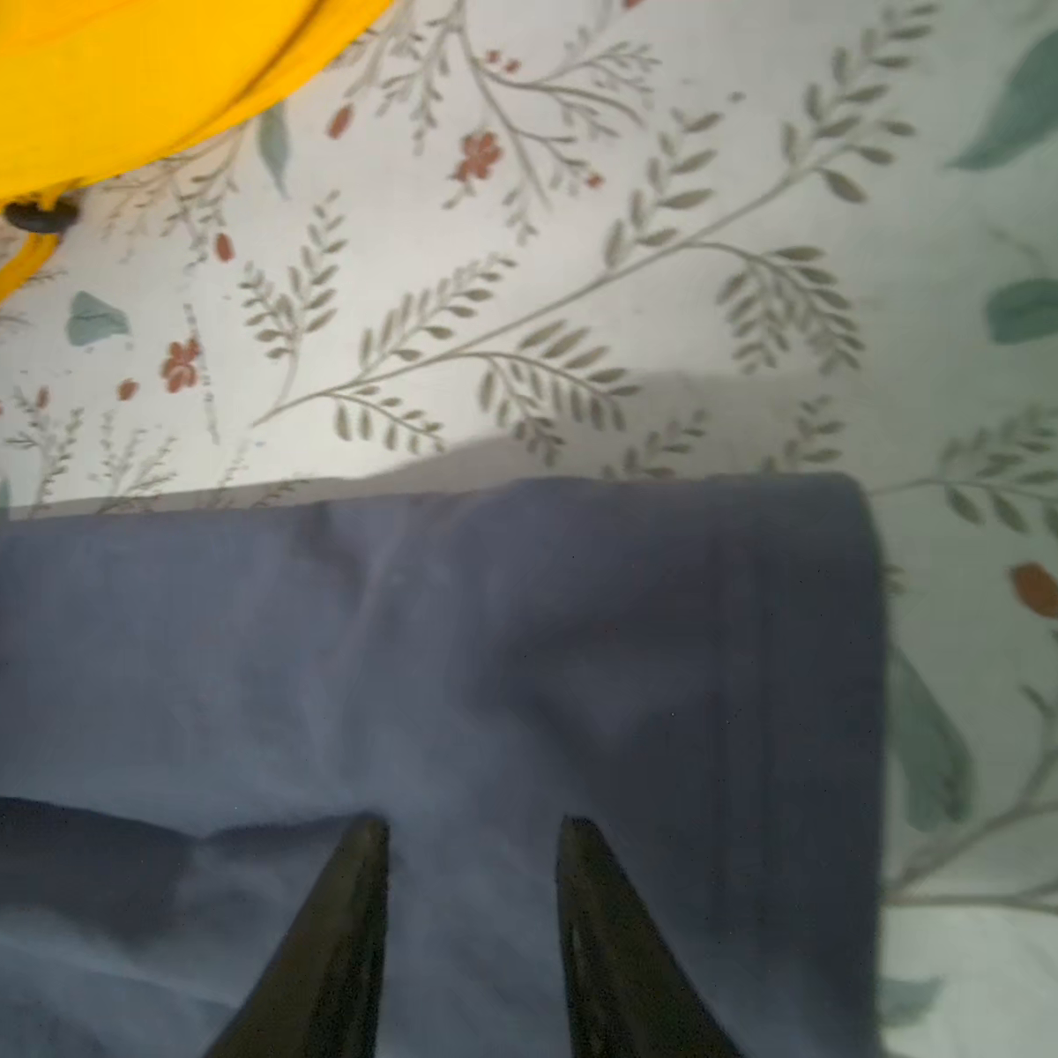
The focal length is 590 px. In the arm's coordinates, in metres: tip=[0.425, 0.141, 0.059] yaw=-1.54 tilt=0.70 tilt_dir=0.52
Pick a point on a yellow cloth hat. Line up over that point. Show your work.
Yellow cloth hat: pixel (92, 82)
Where the gripper would land: (546, 782)
Error right in the picture ≈ -0.141 m
Error up in the picture ≈ 0.192 m
Picture right, in the arm's axes = (cos(yaw), sin(yaw)) = (cos(-1.54), sin(-1.54)) = (0.031, -1.000)
Picture up, in the arm's axes = (-sin(yaw), cos(yaw)) = (1.000, 0.031)
Move = error right × picture right + error up × picture up = -0.141 × (0.031, -1.000) + 0.192 × (1.000, 0.031) = (0.188, 0.147) m
Goal = tip + move = (0.425, 0.141) + (0.188, 0.147) = (0.613, 0.288) m
Length of the move = √(0.188² + 0.147²) = 0.239 m
Already lined up (within 0.02 m)? 0.239 ≥ 0.02, so no
